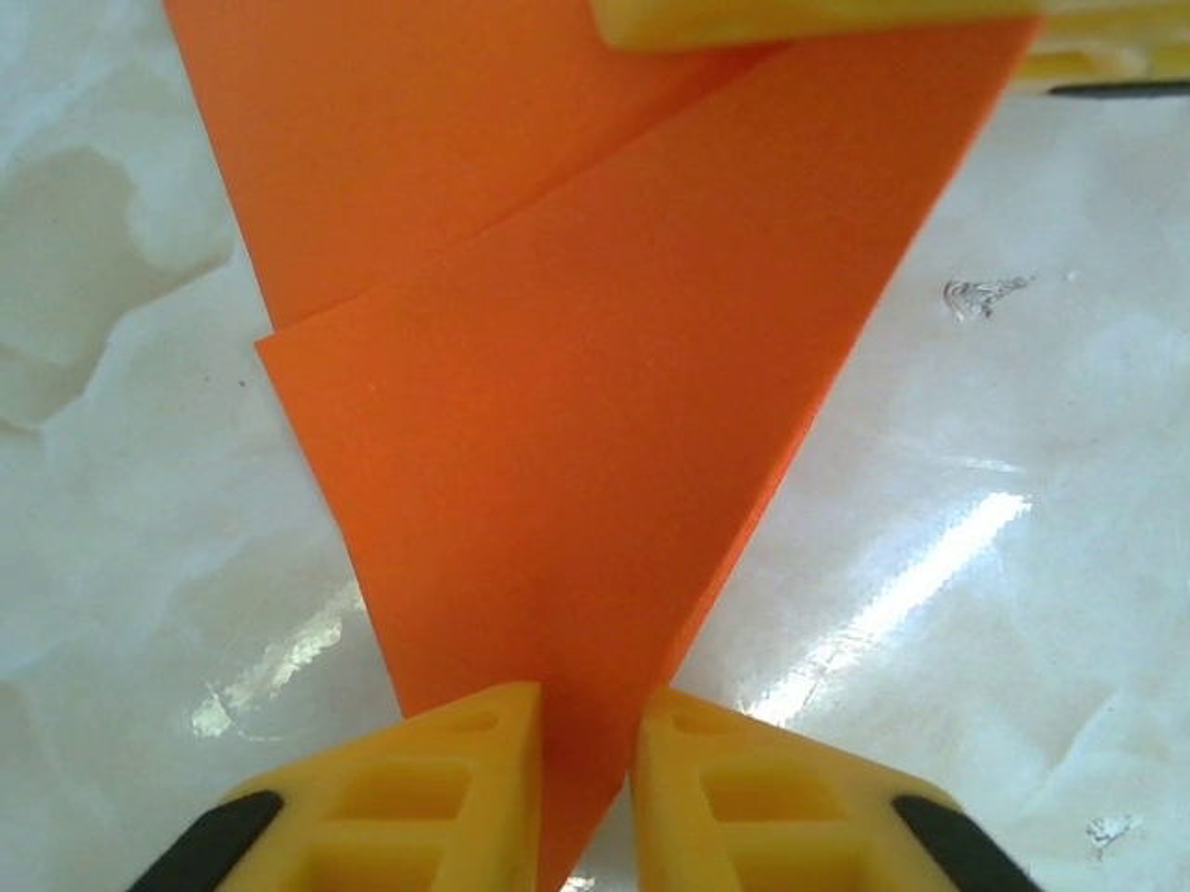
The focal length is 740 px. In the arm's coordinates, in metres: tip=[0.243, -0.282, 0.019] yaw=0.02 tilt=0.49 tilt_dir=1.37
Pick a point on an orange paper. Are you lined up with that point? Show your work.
Orange paper: pixel (551, 426)
Spot straight below the gripper: (584, 706)
Offset right in the picture ≈ -0.004 m
Offset up in the picture ≈ 0.037 m
Picture right, in the arm's axes = (cos(yaw), sin(yaw)) = (cos(0.02), sin(0.02)) = (1.000, 0.020)
Picture up, in the arm's axes = (-sin(yaw), cos(yaw)) = (-0.020, 1.000)
Move = offset right × picture right + offset up × picture up = -0.004 × (1.000, 0.020) + 0.037 × (-0.020, 1.000) = (-0.005, 0.037) m
New position = tip + move = (0.243, -0.282) + (-0.005, 0.037) = (0.238, -0.245) m
Length of the move = √((-0.005)² + 0.037²) = 0.037 m
Lined up (within 0.02 m)? 0.037 ≥ 0.02, so no
